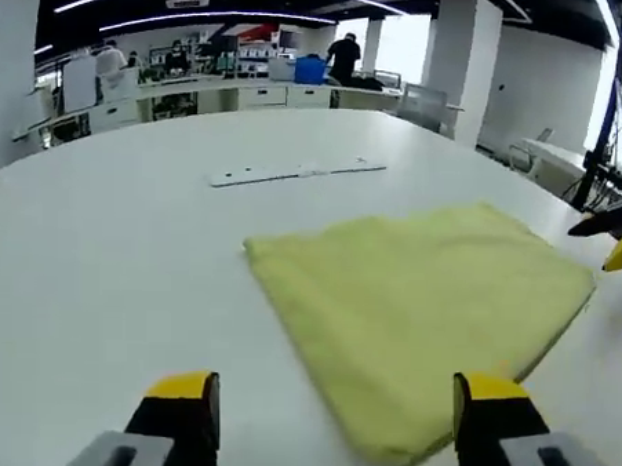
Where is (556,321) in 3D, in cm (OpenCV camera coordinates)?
(23.0, 8.0, 19.2)

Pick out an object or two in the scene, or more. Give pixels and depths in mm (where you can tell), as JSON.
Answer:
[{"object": "white table", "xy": [58, 261]}, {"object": "thin white strip", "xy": [297, 174], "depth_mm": 419}, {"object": "yellow garment", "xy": [410, 309], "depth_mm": 199}, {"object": "standing person", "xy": [345, 54], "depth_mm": 4190}]

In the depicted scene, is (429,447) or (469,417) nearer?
(469,417)

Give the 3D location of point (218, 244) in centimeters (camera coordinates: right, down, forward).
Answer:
(-8.6, 1.0, 26.3)

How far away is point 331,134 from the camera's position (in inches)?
26.05

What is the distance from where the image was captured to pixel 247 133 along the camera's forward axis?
627 millimetres

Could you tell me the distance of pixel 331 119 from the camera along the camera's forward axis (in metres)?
0.84

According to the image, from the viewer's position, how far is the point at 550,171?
6.705 ft

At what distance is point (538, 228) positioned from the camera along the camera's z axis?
36.3 cm

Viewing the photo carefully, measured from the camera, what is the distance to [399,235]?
11.49 inches

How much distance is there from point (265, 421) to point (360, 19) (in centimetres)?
769.4

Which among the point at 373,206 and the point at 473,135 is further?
the point at 473,135

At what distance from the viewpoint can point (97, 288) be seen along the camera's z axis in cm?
19.7

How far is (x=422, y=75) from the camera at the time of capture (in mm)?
4613

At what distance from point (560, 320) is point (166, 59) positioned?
20.871ft

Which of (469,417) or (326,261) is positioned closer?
(469,417)

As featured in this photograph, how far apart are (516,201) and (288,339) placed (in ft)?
1.62

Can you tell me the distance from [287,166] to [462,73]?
4343 mm
